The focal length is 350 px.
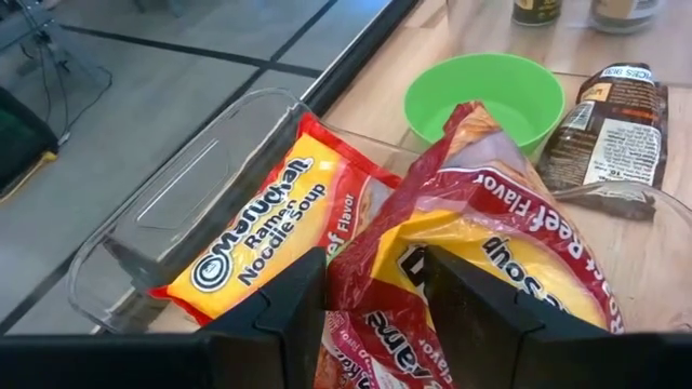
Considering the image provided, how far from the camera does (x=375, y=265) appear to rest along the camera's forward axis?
0.10 meters

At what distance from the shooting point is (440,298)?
0.301 ft

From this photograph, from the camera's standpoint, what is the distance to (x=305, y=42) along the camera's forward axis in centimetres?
227.8

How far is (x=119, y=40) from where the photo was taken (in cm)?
304.1

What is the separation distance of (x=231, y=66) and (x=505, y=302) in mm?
2546

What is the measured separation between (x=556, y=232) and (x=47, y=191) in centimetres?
255.7

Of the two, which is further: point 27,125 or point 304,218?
point 27,125

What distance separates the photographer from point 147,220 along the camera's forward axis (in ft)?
0.71

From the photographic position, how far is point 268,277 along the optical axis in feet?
0.58

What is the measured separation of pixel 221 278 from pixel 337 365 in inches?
2.90

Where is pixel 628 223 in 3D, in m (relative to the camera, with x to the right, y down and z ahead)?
(0.192, 0.017, 0.237)

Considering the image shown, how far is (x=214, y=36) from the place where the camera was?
2644mm

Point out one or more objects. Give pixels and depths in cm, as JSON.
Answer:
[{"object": "ramen pack", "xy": [477, 249], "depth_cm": 10.3}, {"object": "bin", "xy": [183, 205], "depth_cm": 23.4}]

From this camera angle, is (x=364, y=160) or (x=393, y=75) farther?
(x=393, y=75)

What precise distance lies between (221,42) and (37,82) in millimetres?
1395

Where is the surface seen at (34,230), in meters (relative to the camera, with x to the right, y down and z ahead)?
(-1.622, 0.169, 1.787)

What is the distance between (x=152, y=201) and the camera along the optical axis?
0.22 meters

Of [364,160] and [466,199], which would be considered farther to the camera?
[364,160]
